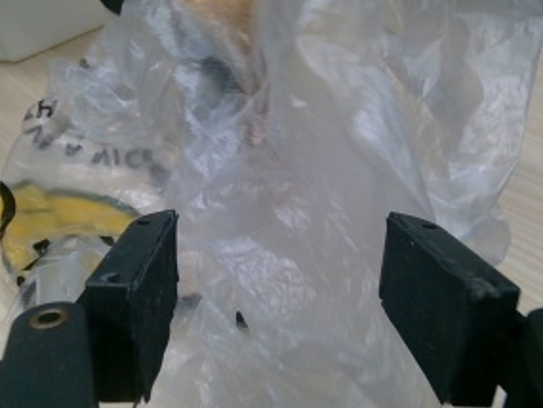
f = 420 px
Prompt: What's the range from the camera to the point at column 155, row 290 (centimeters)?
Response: Approximately 7.8 cm

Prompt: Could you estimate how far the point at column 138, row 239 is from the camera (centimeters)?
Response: Approximately 8.3 cm

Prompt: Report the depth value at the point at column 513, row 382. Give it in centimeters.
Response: Approximately 6.9 cm

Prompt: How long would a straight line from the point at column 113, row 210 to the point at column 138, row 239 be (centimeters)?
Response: Approximately 17.7 cm

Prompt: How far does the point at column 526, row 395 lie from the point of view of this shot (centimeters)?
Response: Approximately 6.5 cm

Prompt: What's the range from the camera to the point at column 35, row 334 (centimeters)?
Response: Approximately 5.7 cm

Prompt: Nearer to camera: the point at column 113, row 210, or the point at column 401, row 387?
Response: The point at column 401, row 387

